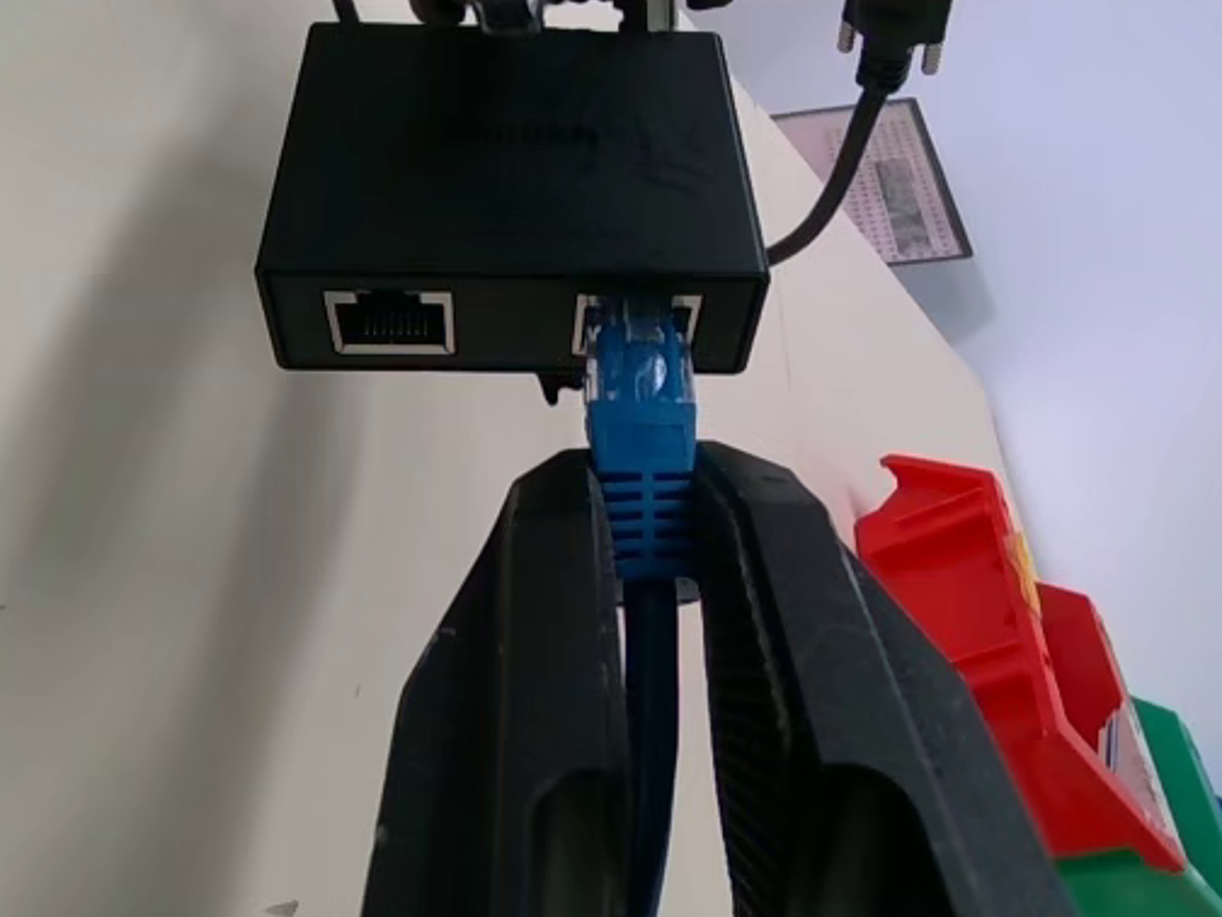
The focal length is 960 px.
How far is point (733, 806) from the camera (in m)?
0.072
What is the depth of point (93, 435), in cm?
19.9
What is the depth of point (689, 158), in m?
0.128
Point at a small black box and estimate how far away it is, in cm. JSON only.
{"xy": [474, 185], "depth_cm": 12.3}
